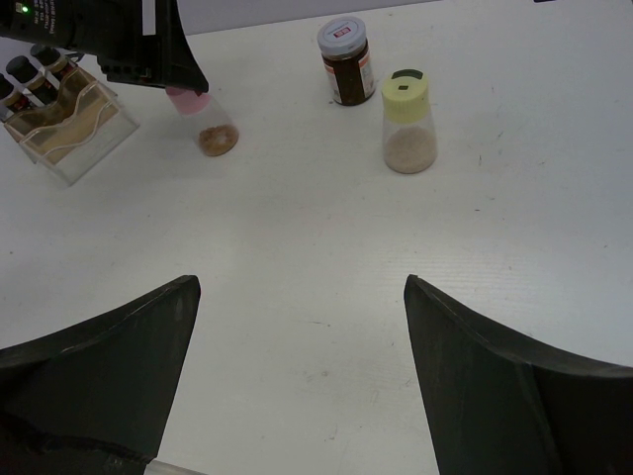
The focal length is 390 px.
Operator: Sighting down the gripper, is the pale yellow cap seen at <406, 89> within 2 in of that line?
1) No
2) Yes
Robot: 1) No
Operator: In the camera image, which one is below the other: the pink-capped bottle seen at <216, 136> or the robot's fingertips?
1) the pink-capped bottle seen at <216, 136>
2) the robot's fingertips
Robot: 2) the robot's fingertips
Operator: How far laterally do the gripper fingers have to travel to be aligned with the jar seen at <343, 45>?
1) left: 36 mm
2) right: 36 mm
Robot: 2) right: 36 mm
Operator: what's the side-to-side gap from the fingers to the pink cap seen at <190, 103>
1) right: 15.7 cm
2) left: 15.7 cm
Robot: 2) left: 15.7 cm
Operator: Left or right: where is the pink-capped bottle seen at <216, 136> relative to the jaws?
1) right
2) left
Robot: 2) left
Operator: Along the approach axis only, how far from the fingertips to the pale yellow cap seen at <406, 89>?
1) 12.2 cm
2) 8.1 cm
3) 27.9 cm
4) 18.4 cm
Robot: 3) 27.9 cm
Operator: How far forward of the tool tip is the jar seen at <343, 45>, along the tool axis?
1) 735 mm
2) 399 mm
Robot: 2) 399 mm
